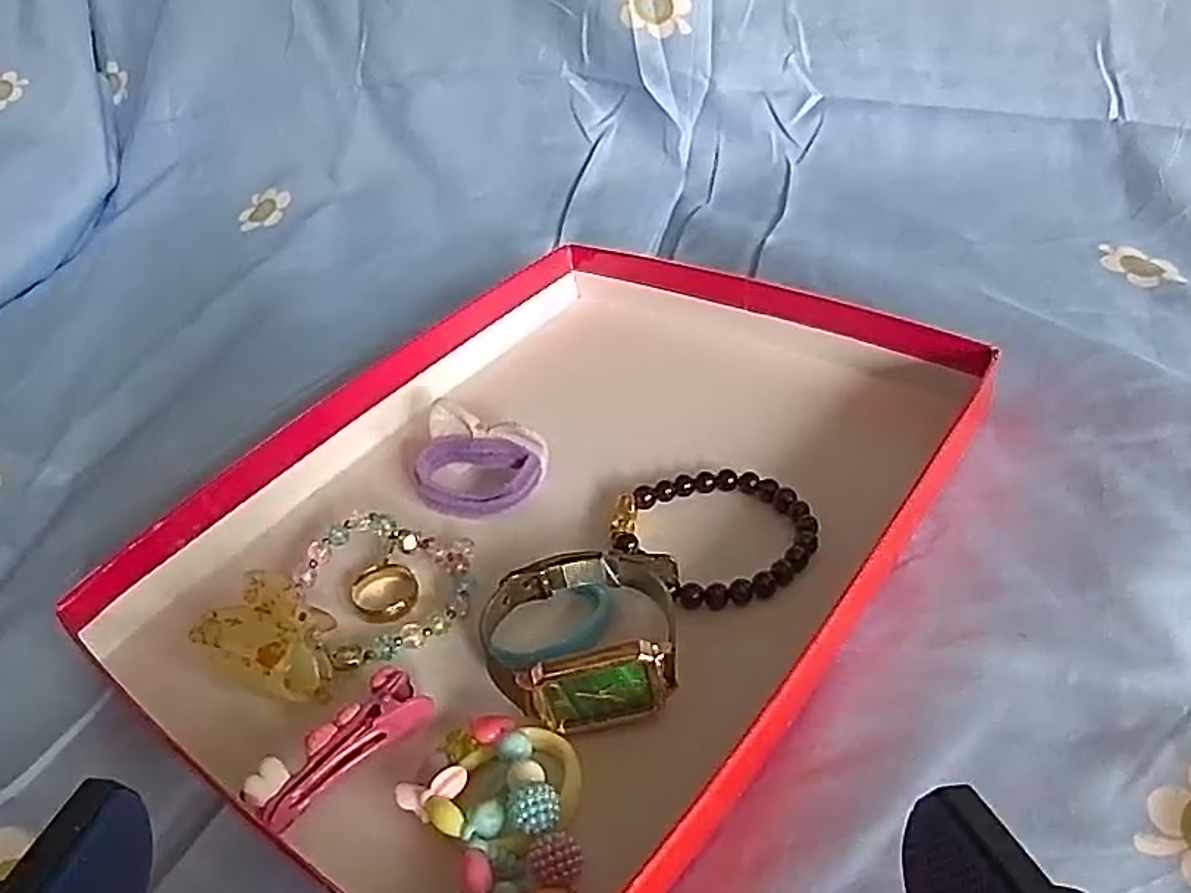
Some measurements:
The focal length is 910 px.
Query: Hey, how wide's the watch at 620,682 (mm)? Format: JSON
Result: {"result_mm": 57}
Query: I want to know how far the red box at 652,370 is from the camera. Use mm. Format: JSON
Result: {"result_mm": 373}
Query: Please compare the watch at 620,682 and the blue bedsheet at 392,5 and say which is nearer to the camera. Format: JSON
Result: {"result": "watch"}
